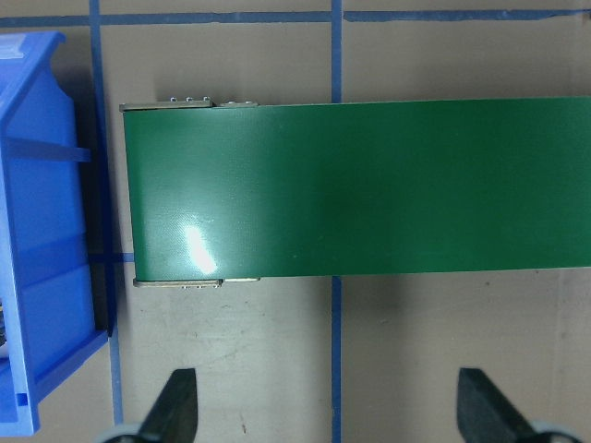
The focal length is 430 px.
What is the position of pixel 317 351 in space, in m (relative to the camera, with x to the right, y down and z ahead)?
(0.021, 0.139, 0.465)

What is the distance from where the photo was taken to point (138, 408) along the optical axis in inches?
18.59

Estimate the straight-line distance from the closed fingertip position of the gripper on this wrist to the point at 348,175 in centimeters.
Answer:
23.9

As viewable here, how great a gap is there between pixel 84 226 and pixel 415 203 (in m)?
0.330

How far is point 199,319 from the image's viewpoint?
46.1 centimetres

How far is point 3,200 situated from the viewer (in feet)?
1.001

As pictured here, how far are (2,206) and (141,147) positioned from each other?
0.114m

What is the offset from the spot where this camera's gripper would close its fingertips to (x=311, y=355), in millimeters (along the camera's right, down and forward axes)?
(2, 87, 305)

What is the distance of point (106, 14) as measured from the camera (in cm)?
42.4

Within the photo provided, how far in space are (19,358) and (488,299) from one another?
1.431 feet

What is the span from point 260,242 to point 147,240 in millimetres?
101

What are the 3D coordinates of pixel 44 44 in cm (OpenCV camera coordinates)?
(-21.8, -15.4, 36.7)

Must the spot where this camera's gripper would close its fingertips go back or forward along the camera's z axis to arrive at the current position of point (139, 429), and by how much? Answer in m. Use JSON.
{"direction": "back", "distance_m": 0.049}

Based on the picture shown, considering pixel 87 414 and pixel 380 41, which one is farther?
pixel 87 414

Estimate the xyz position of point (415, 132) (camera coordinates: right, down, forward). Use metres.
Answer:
(0.101, -0.079, 0.371)

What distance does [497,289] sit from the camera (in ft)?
1.501

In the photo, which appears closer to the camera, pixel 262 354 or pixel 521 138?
pixel 521 138

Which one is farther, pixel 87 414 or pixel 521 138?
pixel 87 414

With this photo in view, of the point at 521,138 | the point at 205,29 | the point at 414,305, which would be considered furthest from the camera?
the point at 414,305

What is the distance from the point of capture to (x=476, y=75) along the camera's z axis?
0.431m

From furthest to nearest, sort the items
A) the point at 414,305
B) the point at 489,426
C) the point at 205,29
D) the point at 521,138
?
the point at 414,305
the point at 205,29
the point at 521,138
the point at 489,426

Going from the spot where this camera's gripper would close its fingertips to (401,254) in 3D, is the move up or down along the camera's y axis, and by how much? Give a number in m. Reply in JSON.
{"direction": "up", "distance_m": 0.030}

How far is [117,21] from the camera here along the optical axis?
1.392 feet

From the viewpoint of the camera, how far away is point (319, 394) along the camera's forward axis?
47.0cm

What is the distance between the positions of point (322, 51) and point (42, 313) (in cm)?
35.2

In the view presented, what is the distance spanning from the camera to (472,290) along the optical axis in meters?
0.457

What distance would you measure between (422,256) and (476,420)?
0.850 feet
